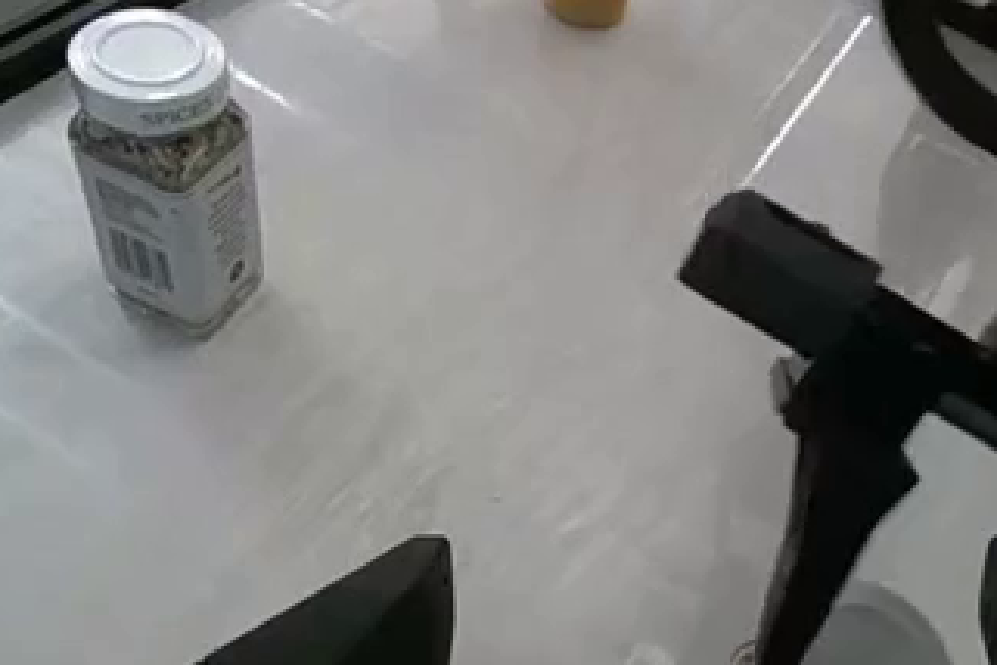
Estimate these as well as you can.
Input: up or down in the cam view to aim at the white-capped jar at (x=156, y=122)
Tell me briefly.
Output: Head up to aim at the white-capped jar at (x=156, y=122).
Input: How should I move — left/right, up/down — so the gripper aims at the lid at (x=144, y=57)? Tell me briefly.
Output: That's 6.3 in to the left and 2.1 in up.
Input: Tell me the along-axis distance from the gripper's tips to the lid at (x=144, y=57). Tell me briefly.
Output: About 8.8 in.
